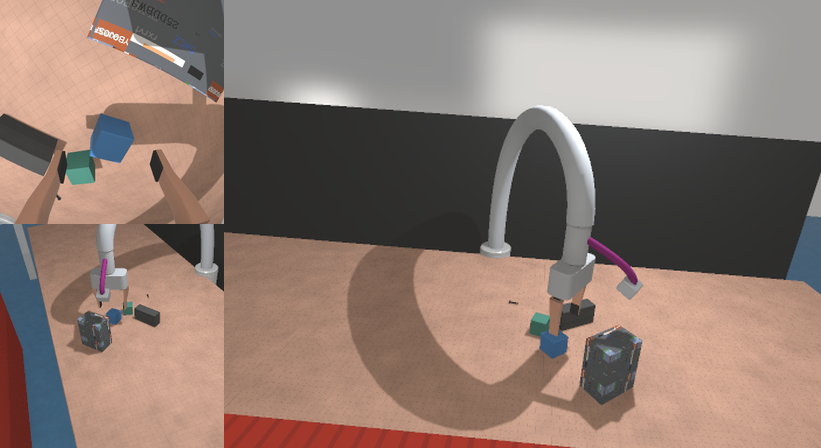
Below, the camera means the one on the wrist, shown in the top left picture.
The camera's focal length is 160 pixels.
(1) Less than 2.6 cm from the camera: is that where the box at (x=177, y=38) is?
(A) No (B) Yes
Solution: A
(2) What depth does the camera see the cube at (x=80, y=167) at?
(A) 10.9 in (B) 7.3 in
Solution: B
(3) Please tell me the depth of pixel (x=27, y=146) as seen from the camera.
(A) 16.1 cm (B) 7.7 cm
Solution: A
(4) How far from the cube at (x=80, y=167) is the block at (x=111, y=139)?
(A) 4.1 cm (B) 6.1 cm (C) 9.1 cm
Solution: B
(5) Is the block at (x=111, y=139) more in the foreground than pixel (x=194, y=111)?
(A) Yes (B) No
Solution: A
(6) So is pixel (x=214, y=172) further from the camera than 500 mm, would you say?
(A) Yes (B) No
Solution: B
